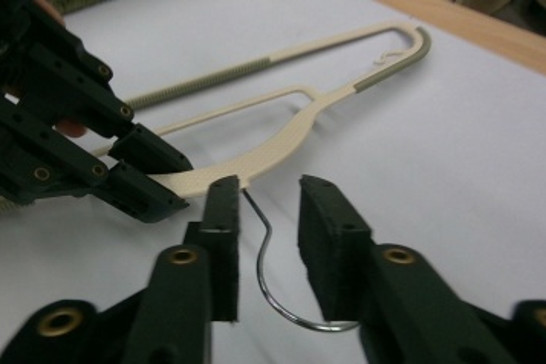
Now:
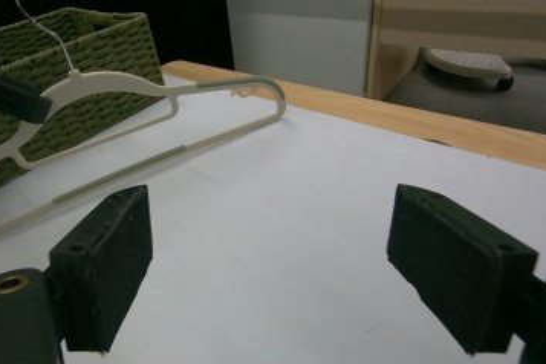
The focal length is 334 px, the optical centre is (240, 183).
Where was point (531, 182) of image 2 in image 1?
out of view
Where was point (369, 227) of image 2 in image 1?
[483, 205]
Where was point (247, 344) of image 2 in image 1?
[282, 337]
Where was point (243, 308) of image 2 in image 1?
[285, 281]
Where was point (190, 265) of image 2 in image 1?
hidden
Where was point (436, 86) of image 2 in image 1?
[532, 30]
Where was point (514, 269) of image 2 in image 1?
on the gripper
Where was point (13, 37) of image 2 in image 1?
out of view
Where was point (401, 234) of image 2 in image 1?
on the gripper
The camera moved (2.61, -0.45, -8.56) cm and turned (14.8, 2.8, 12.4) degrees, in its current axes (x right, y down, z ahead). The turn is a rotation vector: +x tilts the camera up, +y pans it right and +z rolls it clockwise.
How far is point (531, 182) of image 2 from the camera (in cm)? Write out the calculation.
Same point in image 1: out of view, so can't triangulate
Estimated depth: about 27.8 cm
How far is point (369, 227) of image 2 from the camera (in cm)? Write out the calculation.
Same point in image 1: (483, 205)
Lens distortion: small
Corrected for the turn = (483, 205) rotated by (-14.8, -2.8, -12.4) degrees = (474, 240)
Shift in x = 474 - 369 = 105 px
Pixels from centre = 474 - 240 = 234 px
Depth = (focal length * move right - pixels from centre * move ahead) / shift = (334 * 2.61 - 234 * (-8.56)) / 105 = (871.74 - (-2003.04)) / 105 = 2874.78 / 105 = 27.4 cm
